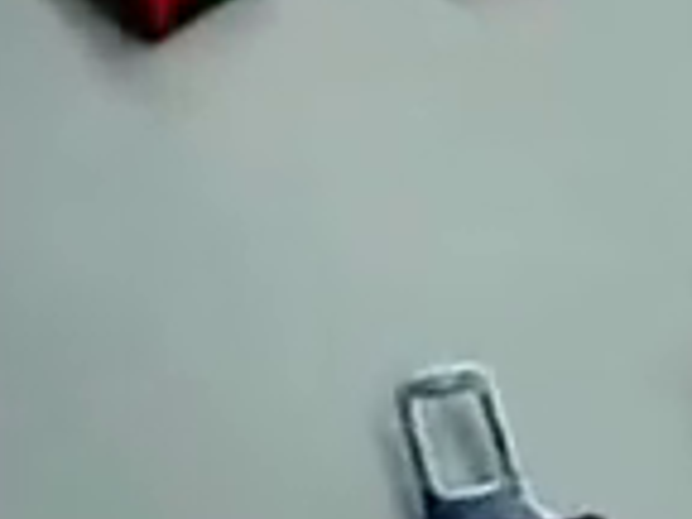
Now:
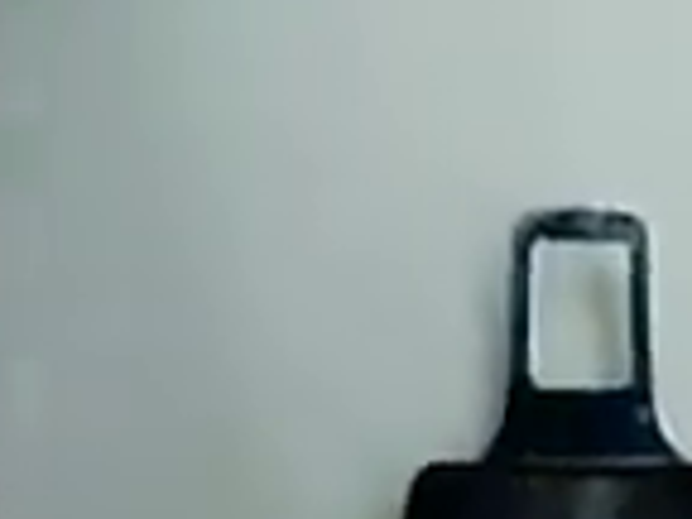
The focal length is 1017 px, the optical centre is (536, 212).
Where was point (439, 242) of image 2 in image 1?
[324, 400]
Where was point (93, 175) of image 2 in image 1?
[38, 369]
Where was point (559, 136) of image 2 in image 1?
[393, 298]
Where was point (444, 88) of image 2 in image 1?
[301, 272]
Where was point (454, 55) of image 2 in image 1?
[302, 246]
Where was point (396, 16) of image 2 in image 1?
[252, 220]
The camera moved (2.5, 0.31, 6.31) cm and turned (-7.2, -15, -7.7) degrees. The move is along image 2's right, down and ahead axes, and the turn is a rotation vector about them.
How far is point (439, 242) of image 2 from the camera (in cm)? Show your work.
In image 1: (324, 400)
Lens distortion: small
Corrected for the turn = (324, 400) rotated by (7.2, 15, 7.7) degrees = (580, 256)
Disparity in x = 580 - 439 = 141 px
Pixels from centre = 580 - 536 = 44 px
Depth = (focal length × move right - pixels from centre × move ahead) / disparity = (1017 × 2.5 - 44 × 6.31) / 141 = (2542.5 - 277.64) / 141 = 2264.86 / 141 = 16.1 cm
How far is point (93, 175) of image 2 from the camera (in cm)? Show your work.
In image 1: (38, 369)
Lens distortion: too large to triangulate
Depth ≈ 17.9 cm
